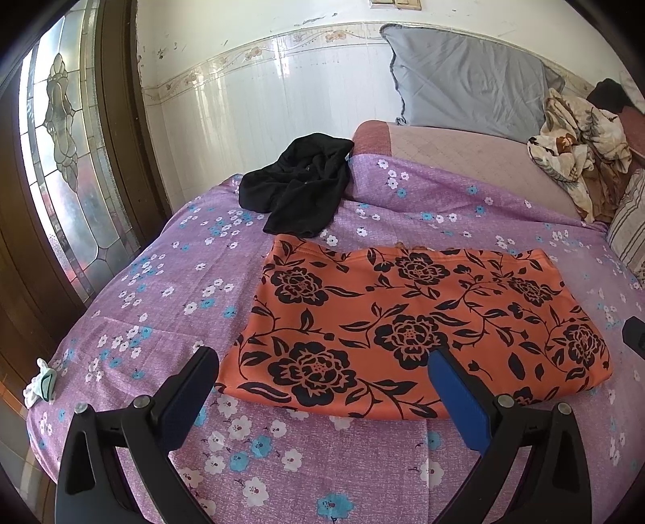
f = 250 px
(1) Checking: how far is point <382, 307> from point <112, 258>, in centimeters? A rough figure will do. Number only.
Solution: 97
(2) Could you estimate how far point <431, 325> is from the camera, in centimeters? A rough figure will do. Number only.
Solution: 24
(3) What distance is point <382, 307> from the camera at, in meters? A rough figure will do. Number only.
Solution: 0.27
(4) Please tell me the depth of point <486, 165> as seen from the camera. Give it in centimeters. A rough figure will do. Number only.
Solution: 47
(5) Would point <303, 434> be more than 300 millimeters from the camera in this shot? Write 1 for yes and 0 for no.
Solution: 0
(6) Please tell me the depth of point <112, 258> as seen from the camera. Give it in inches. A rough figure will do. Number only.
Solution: 27
